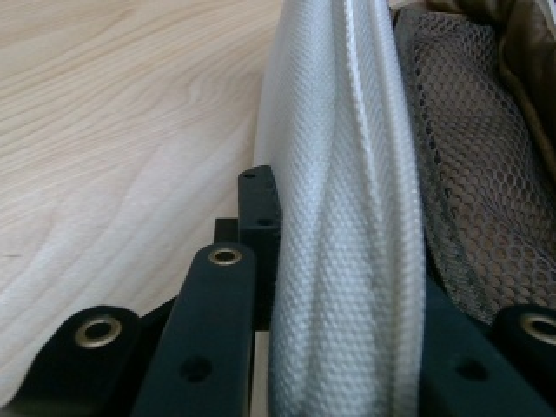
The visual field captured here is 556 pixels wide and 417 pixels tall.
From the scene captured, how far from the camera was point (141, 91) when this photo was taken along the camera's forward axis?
0.668ft

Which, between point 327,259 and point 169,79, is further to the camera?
point 169,79

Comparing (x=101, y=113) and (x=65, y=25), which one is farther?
(x=65, y=25)

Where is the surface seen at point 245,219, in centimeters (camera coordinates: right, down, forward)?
(-0.8, 0.3, 8.8)

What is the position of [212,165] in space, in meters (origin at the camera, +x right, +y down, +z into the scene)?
(-0.034, -0.022, 0.194)

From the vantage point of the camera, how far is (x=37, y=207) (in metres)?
0.156

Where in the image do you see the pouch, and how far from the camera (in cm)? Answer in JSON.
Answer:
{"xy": [346, 218], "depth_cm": 7.7}

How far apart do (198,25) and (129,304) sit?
0.186m

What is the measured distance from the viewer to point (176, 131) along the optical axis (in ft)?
0.648

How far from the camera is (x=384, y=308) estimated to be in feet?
0.219

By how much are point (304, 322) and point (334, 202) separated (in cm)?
2.5

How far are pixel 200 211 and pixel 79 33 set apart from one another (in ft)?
0.434

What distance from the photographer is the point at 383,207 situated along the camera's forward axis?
74 millimetres

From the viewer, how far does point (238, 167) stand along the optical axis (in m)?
0.199

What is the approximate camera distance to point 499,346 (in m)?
0.067

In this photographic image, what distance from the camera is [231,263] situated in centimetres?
7.7

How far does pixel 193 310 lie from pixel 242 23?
244 millimetres

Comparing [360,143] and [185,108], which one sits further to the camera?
[185,108]
